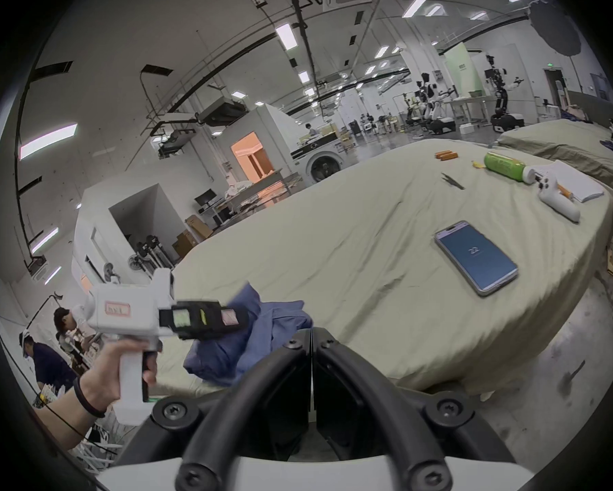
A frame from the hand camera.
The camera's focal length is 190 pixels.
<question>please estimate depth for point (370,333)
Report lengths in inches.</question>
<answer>Around 9.0 inches</answer>
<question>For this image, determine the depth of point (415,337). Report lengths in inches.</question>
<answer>Around 7.4 inches</answer>
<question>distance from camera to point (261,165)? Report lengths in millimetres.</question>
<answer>Around 7165 millimetres</answer>
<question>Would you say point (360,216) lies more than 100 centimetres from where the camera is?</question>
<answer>No</answer>
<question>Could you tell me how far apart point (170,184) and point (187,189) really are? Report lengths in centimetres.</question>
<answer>Around 66.5 centimetres</answer>
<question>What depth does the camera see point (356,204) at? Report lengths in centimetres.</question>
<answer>Around 59.6 centimetres</answer>
